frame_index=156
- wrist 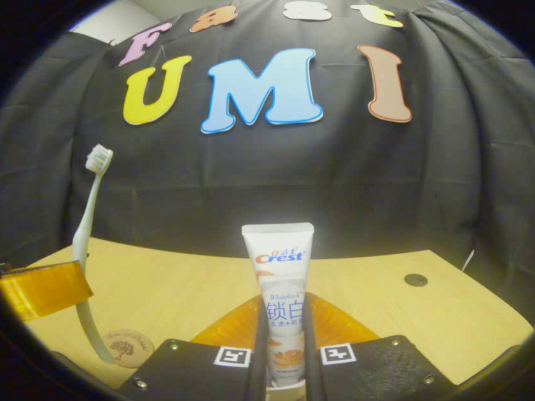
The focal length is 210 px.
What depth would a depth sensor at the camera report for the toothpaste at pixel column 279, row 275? 12.0 centimetres.
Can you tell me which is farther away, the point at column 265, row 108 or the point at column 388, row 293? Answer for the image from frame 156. The point at column 265, row 108.
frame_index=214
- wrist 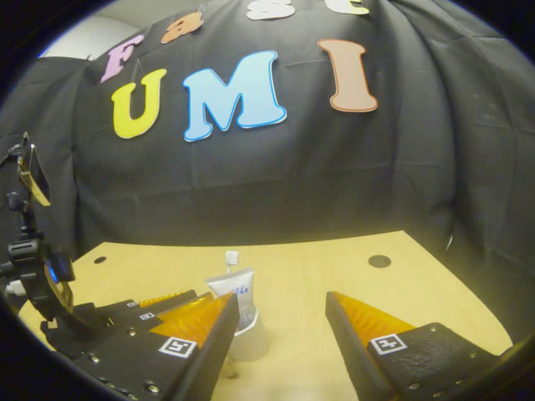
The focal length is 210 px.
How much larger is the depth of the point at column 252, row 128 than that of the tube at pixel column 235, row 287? 40.0 centimetres.
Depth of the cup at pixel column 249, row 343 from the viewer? 16.8 centimetres.
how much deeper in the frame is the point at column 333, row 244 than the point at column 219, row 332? 41.9 centimetres.
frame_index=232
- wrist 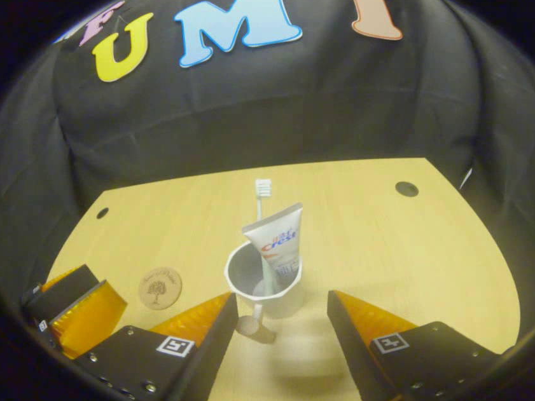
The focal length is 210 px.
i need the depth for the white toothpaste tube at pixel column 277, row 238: 14.5 centimetres.
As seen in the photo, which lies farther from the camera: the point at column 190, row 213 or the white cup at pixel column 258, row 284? The point at column 190, row 213.
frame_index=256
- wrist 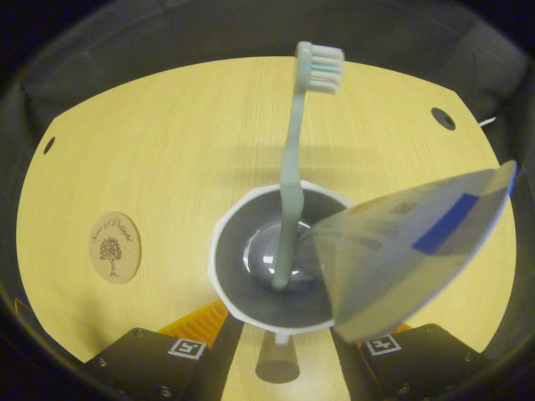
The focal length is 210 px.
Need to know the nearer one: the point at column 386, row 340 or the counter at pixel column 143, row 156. The point at column 386, row 340.
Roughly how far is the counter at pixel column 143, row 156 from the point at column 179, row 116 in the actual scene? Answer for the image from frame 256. 7.8 centimetres.
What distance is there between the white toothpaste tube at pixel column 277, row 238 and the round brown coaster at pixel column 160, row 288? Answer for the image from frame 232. 26.3 centimetres.
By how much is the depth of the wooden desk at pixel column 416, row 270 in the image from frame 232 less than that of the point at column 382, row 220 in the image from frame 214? 35.8 centimetres.
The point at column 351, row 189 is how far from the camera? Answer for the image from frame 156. 50.2 centimetres.
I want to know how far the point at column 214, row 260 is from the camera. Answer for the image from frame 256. 8.3 centimetres.
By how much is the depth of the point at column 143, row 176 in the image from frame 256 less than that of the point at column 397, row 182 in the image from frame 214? 33.0 centimetres.
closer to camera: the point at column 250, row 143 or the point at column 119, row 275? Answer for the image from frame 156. The point at column 119, row 275.
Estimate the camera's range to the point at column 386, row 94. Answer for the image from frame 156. 43.6 centimetres.
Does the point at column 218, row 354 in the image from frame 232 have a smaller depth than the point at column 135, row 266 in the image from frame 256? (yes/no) Yes.
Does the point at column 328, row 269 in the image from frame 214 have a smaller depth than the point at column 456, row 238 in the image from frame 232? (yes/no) No.
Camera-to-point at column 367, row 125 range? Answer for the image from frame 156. 46.5 centimetres.
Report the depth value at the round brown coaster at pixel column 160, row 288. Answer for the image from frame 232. 27.5 centimetres.
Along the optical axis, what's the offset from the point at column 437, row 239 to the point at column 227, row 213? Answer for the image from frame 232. 15.9 centimetres.
